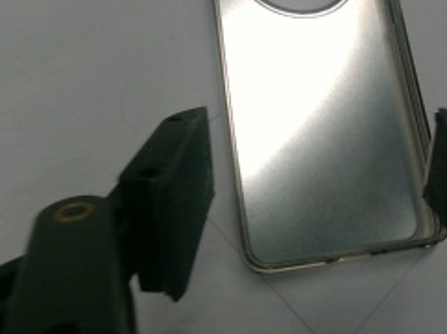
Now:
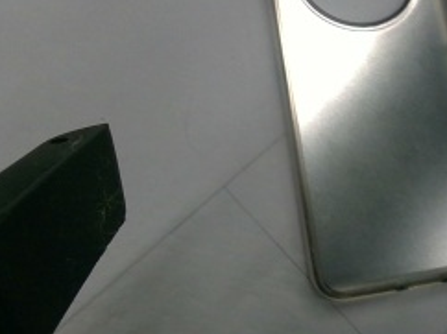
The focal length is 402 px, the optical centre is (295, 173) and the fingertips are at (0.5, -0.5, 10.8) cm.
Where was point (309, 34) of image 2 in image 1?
[250, 20]
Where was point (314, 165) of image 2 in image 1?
[246, 143]
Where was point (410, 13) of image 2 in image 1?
[349, 2]
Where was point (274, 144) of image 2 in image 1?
[211, 122]
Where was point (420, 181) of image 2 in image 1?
[353, 161]
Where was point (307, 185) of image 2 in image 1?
[238, 164]
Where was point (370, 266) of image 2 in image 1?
[301, 240]
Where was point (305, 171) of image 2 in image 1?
[236, 149]
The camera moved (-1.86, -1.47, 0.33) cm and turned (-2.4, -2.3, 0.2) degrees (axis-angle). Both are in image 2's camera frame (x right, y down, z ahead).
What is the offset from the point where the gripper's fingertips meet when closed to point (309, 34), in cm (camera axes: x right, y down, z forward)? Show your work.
In image 1: (250, 20)
Lens distortion: small
With the camera's turn undone = (250, 20) rotated by (2.4, 2.3, -0.2) degrees = (265, 1)
Disparity in x = 265 − 309 = -44 px
Pixels from centre = 265 − 295 = -30 px
Depth = (focal length × move right − pixels from centre × move ahead) ÷ disparity = (402 × (-1.86) − (-30) × 0.33) ÷ (-44) = (-747.72 − (-9.9)) ÷ (-44) = -737.82 ÷ (-44) = 16.8 cm
Right of the camera = (x − centre x) × depth ÷ focal length = (309 − 295) × 16.8 ÷ 402 = 0.6 cm
Down from the camera = (y − centre y) × depth ÷ focal length = (34 − 173) × 16.8 ÷ 402 = -5.8 cm
Offset = (right, down, depth) − fingertips = (0.6, -5.8, 16.8) − (0.5, -0.5, 10.8) = (0.1, -5.3, 6.0) cm
Would the fingertips close on that exact spot? no
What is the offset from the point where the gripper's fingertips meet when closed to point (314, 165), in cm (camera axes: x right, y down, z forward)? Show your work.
In image 1: (246, 143)
Lens distortion: small
With the camera's turn undone = (246, 143) rotated by (2.4, 2.3, -0.2) degrees = (262, 126)
Disparity in x = 262 − 314 = -52 px
Pixels from centre = 262 − 295 = -33 px
Depth = (focal length × move right − pixels from centre × move ahead) ÷ disparity = (402 × (-1.86) − (-33) × 0.33) ÷ (-52) = (-747.72 − (-10.89)) ÷ (-52) = -736.83 ÷ (-52) = 14.2 cm
Right of the camera = (x − centre x) × depth ÷ focal length = (314 − 295) × 14.2 ÷ 402 = 0.7 cm
Down from the camera = (y − centre y) × depth ÷ focal length = (165 − 173) × 14.2 ÷ 402 = -0.3 cm
Offset = (right, down, depth) − fingertips = (0.7, -0.3, 14.2) − (0.5, -0.5, 10.8) = (0.2, 0.2, 3.4) cm
Would the fingertips close on that exact spot? no
